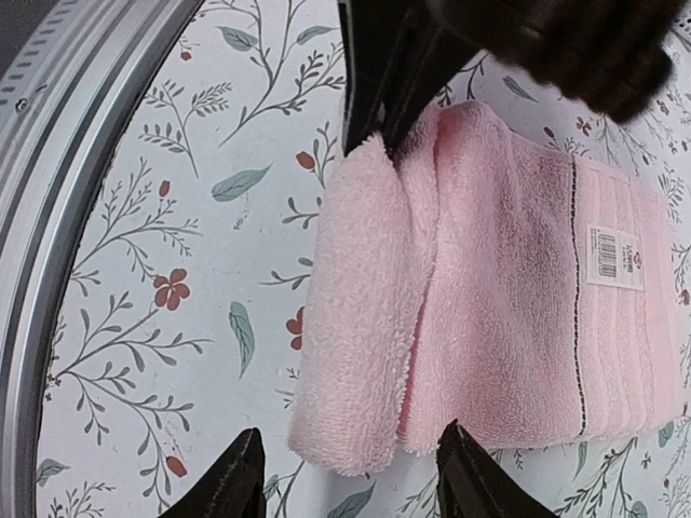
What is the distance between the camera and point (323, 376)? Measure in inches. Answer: 4.2 in.
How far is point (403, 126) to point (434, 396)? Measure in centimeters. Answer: 9.9 cm.
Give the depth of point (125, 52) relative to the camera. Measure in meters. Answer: 0.178 m.
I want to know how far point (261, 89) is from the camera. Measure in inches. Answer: 7.0 in.
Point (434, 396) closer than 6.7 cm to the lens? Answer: No.
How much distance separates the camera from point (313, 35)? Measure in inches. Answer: 7.6 in.
